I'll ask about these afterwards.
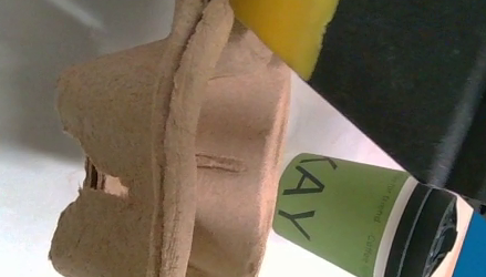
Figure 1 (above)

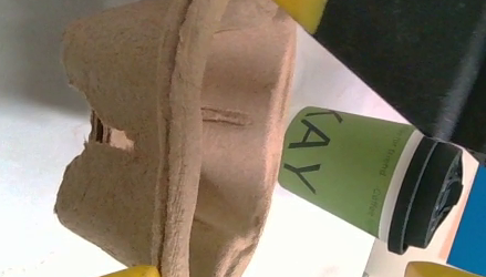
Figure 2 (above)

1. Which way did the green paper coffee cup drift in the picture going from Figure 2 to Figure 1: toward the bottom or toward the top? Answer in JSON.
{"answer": "toward the bottom"}
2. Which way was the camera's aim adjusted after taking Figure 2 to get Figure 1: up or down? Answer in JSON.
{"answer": "up"}
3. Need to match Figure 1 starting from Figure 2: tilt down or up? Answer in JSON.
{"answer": "up"}
